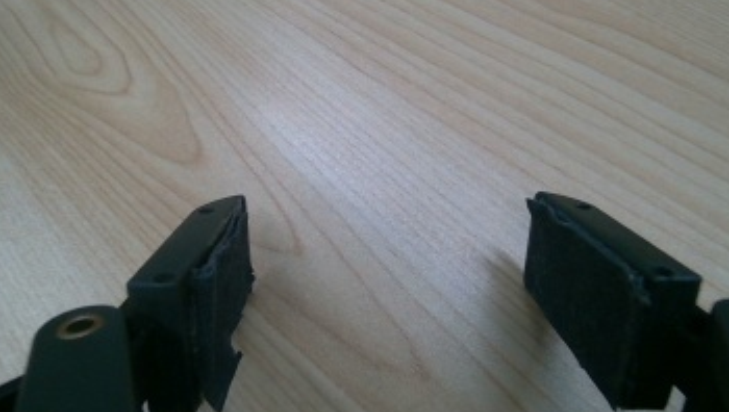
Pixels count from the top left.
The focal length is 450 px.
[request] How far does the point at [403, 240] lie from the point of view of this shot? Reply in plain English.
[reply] The point at [403, 240] sits 11.3 centimetres from the camera.
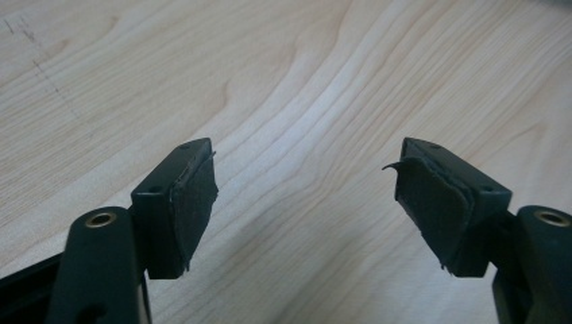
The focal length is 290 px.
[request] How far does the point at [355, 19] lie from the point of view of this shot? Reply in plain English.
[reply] The point at [355, 19] sits 19.0 centimetres from the camera.
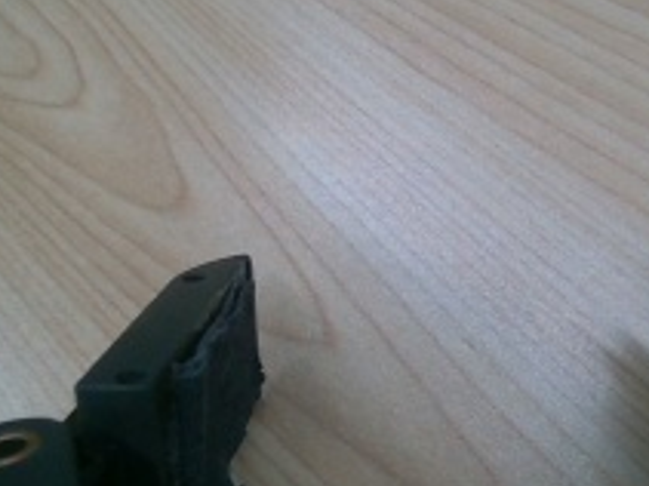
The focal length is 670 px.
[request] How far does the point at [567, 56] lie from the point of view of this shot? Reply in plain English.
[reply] The point at [567, 56] sits 13.8 centimetres from the camera.
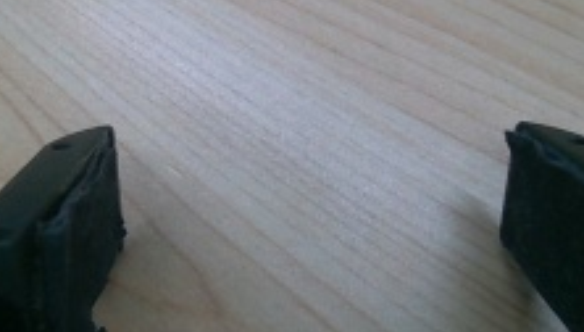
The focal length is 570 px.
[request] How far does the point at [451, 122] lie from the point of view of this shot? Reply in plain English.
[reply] The point at [451, 122] sits 11.8 centimetres from the camera.
